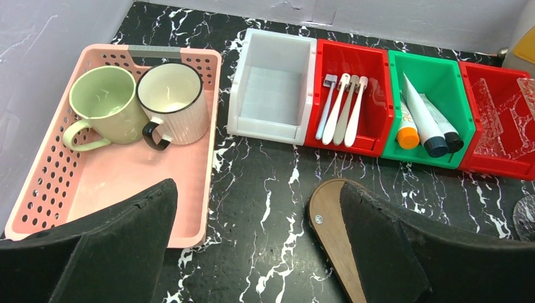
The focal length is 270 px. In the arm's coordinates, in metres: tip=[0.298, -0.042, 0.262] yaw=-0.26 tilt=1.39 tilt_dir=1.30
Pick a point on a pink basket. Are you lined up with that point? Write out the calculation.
Pink basket: at (77, 182)
Going straight down, the gripper lands at: (246, 256)
Error right in the image ≈ -0.246 m
Error up in the image ≈ 0.093 m
Image right, in the arm's axes = (cos(yaw), sin(yaw)) = (cos(-0.26), sin(-0.26)) = (0.966, -0.257)
Image up, in the arm's axes = (-sin(yaw), cos(yaw)) = (0.257, 0.966)
Move = error right × image right + error up × image up = -0.246 × (0.966, -0.257) + 0.093 × (0.257, 0.966) = (-0.214, 0.153) m
Target = tip + move = (0.298, -0.042) + (-0.214, 0.153) = (0.084, 0.111) m
Length of the move = √((-0.214)² + 0.153²) = 0.263 m
Lined up (within 0.02 m)? 0.263 ≥ 0.02, so no
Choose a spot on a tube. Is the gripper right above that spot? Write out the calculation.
Tube: at (431, 136)
Going straight down, the gripper lands at: (246, 256)
Error right in the image ≈ 0.258 m
Error up in the image ≈ 0.155 m
Image right, in the arm's axes = (cos(yaw), sin(yaw)) = (cos(-0.26), sin(-0.26)) = (0.966, -0.257)
Image up, in the arm's axes = (-sin(yaw), cos(yaw)) = (0.257, 0.966)
Move = error right × image right + error up × image up = 0.258 × (0.966, -0.257) + 0.155 × (0.257, 0.966) = (0.289, 0.083) m
Target = tip + move = (0.298, -0.042) + (0.289, 0.083) = (0.587, 0.041) m
Length of the move = √(0.289² + 0.083²) = 0.301 m
Lined up (within 0.02 m)? 0.301 ≥ 0.02, so no
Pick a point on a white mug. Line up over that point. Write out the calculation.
White mug: at (170, 91)
Going straight down, the gripper lands at: (246, 256)
Error right in the image ≈ -0.121 m
Error up in the image ≈ 0.214 m
Image right, in the arm's axes = (cos(yaw), sin(yaw)) = (cos(-0.26), sin(-0.26)) = (0.966, -0.257)
Image up, in the arm's axes = (-sin(yaw), cos(yaw)) = (0.257, 0.966)
Move = error right × image right + error up × image up = -0.121 × (0.966, -0.257) + 0.214 × (0.257, 0.966) = (-0.062, 0.238) m
Target = tip + move = (0.298, -0.042) + (-0.062, 0.238) = (0.236, 0.196) m
Length of the move = √((-0.062)² + 0.238²) = 0.246 m
Lined up already (within 0.02 m)? 0.246 ≥ 0.02, so no
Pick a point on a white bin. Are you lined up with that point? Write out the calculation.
White bin: at (272, 91)
Going straight down, the gripper lands at: (246, 256)
Error right in the image ≈ 0.036 m
Error up in the image ≈ 0.281 m
Image right, in the arm's axes = (cos(yaw), sin(yaw)) = (cos(-0.26), sin(-0.26)) = (0.966, -0.257)
Image up, in the arm's axes = (-sin(yaw), cos(yaw)) = (0.257, 0.966)
Move = error right × image right + error up × image up = 0.036 × (0.966, -0.257) + 0.281 × (0.257, 0.966) = (0.107, 0.262) m
Target = tip + move = (0.298, -0.042) + (0.107, 0.262) = (0.405, 0.220) m
Length of the move = √(0.107² + 0.262²) = 0.283 m
Lined up (within 0.02 m)? 0.283 ≥ 0.02, so no
